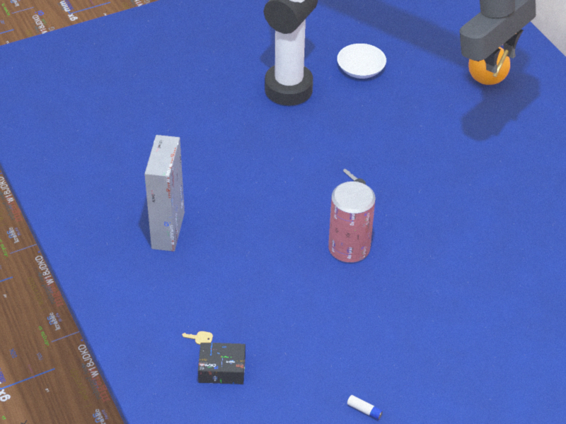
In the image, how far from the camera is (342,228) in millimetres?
1892

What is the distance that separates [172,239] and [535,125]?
682 millimetres

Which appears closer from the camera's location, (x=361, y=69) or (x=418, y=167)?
(x=418, y=167)

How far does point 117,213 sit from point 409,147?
50.9 cm

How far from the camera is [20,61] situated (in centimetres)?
226.5

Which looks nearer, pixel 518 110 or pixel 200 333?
pixel 200 333

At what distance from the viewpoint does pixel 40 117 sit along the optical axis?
7.103 feet

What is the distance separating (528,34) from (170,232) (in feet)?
2.765

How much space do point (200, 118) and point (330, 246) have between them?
0.380m

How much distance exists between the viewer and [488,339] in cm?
185.2

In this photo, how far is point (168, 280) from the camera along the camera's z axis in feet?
6.299

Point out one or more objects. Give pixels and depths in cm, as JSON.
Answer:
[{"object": "bowl", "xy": [361, 60], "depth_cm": 227.7}, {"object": "battery", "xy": [365, 407], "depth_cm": 175.1}]

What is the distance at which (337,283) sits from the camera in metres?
1.921

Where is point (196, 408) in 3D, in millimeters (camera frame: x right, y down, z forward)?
(-123, 279, 1760)

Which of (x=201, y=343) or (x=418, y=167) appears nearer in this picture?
(x=201, y=343)

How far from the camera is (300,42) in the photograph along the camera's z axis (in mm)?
2118

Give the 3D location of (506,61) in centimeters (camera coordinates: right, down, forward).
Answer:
(39.5, -26.6, 220.3)

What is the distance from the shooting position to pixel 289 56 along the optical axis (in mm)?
2132
